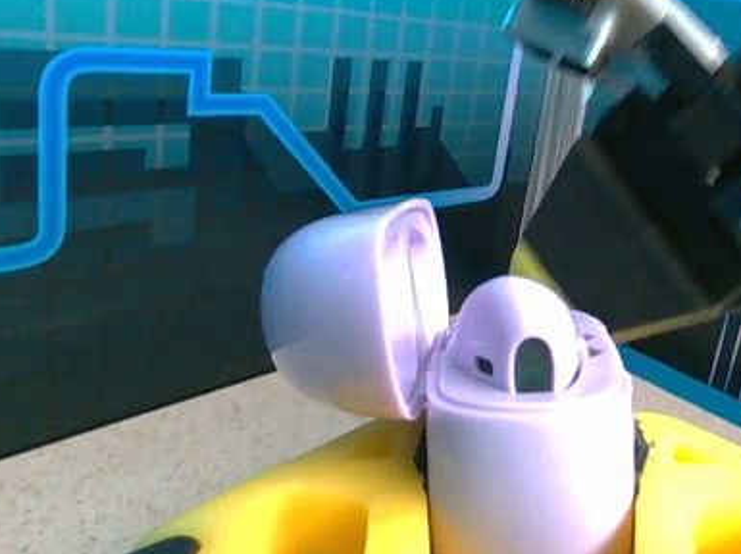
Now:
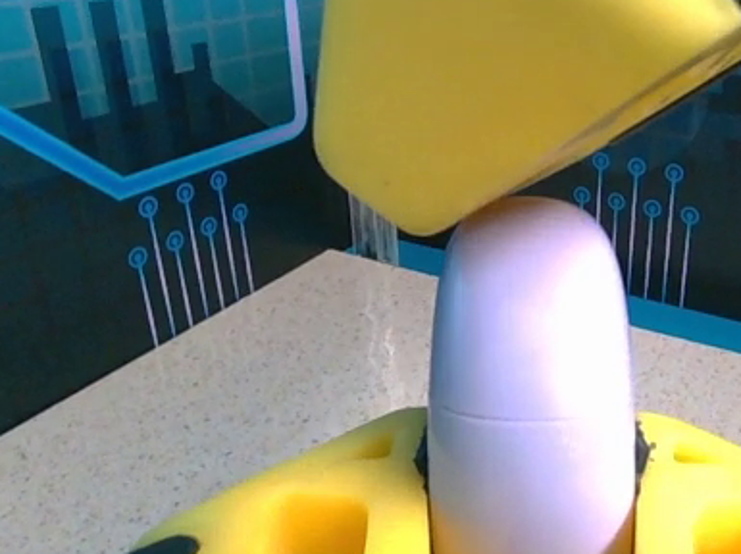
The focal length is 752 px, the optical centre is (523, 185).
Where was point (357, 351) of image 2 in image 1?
hidden
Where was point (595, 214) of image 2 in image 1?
[739, 328]
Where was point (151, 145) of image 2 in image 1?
[383, 181]
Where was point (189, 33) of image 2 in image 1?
[433, 97]
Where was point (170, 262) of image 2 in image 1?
hidden
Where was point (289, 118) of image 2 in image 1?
[486, 182]
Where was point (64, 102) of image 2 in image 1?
[335, 134]
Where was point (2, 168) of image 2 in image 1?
[282, 175]
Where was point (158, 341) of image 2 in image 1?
hidden
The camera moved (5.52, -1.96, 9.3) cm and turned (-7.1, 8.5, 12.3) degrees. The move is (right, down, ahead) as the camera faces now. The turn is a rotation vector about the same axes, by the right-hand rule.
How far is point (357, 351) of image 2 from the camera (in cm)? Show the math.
Match in image 1: hidden, so can't triangulate
Estimated depth ≈ 64.7 cm
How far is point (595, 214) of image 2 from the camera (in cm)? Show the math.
Match in image 1: (739, 328)
Lens distortion: small
With the camera's turn undone = (739, 328) rotated by (7.1, -8.5, -12.3) degrees = (636, 195)
Parallax in x = 636 - 595 = 41 px
Pixels from centre = 636 - 523 = 113 px
Depth = (focal length · move right - pixels from centre · move ahead) / parallax = (752 · 5.52 - 113 · 9.3) / 41 = (4151.04 - 1050.9) / 41 = 3100.14 / 41 = 75.6 cm
